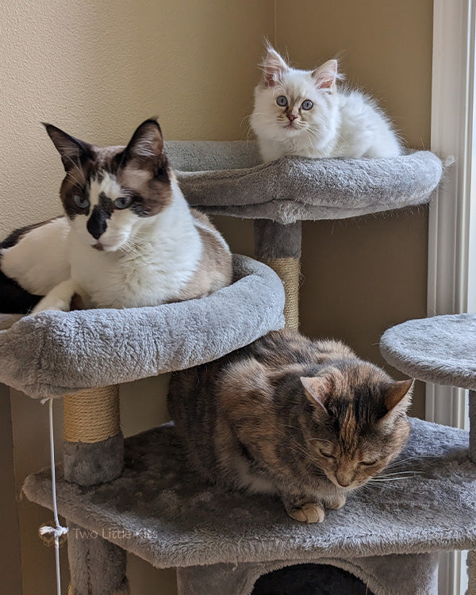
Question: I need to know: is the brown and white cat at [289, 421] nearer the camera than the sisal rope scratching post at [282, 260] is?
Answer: yes

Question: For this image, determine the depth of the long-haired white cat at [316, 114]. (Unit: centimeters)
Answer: 128.3

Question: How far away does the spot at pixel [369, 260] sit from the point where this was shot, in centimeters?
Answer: 155.6

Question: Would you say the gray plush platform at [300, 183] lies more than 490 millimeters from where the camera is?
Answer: yes

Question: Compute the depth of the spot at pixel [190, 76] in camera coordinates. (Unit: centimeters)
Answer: 150.5

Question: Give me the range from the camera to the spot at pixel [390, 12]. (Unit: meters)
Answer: 1.448

